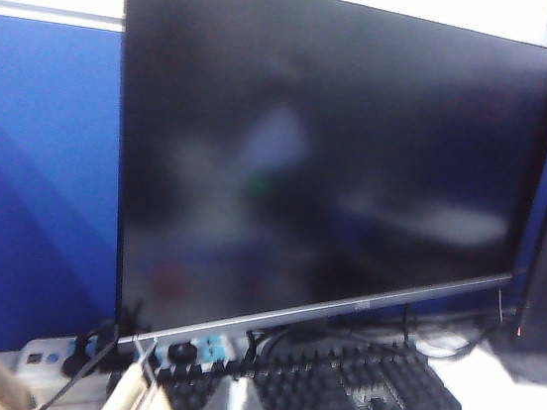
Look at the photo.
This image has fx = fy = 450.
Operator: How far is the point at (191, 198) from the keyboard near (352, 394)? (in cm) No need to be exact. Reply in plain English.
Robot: 33 centimetres or so.
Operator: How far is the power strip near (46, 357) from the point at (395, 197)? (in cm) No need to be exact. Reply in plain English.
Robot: 49 centimetres or so.
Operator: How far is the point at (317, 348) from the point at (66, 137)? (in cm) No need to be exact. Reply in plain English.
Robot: 43 centimetres or so.
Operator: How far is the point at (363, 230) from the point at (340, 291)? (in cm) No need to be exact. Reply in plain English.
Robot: 8 centimetres or so.
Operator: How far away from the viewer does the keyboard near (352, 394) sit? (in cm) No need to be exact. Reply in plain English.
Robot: About 57 centimetres.
